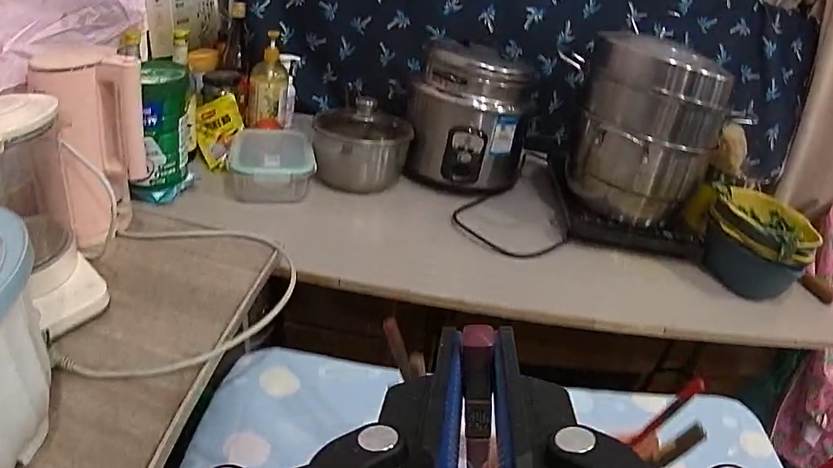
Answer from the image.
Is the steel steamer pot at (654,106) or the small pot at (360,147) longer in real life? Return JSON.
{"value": "steel steamer pot"}
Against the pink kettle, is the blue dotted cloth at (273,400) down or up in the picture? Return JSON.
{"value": "down"}
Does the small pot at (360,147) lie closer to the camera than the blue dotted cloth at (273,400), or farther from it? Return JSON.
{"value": "farther"}
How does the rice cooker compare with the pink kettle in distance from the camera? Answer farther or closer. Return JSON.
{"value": "farther"}
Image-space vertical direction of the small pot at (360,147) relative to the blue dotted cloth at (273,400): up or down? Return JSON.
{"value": "up"}
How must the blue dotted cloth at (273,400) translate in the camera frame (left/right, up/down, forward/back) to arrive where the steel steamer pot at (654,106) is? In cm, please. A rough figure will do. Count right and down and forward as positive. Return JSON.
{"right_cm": 51, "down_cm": -37, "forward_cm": 29}
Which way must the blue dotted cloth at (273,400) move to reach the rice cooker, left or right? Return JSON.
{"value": "right"}
